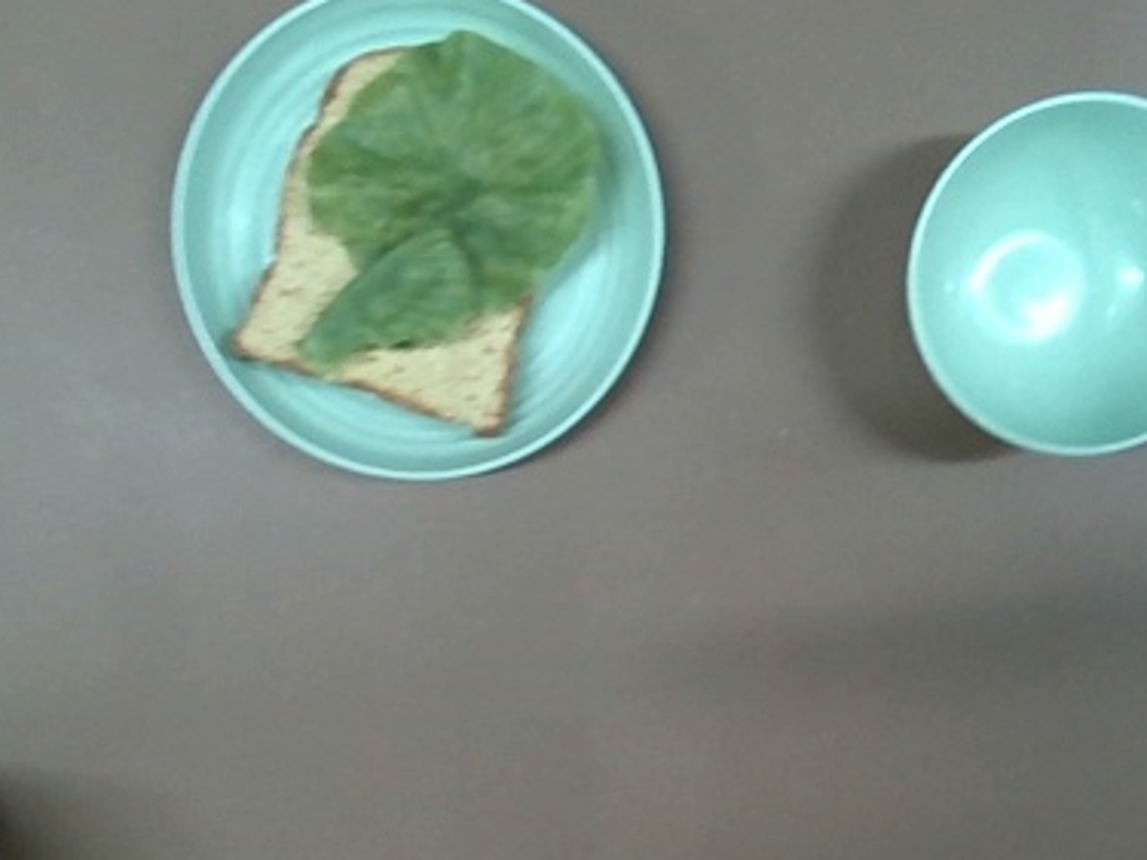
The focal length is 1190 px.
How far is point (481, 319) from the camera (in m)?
0.481
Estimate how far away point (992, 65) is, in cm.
48.8
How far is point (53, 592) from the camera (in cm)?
52.6
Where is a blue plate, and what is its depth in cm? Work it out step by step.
Location: (591, 313)
Edge pixels: (172, 228), (662, 228)
Span in pixels = 662 - 172 = 490 px
Physical span ≈ 19.9 cm
Depth = focal length × physical span / span in pixels = 1190 × 19.9 / 490 = 48.3 cm
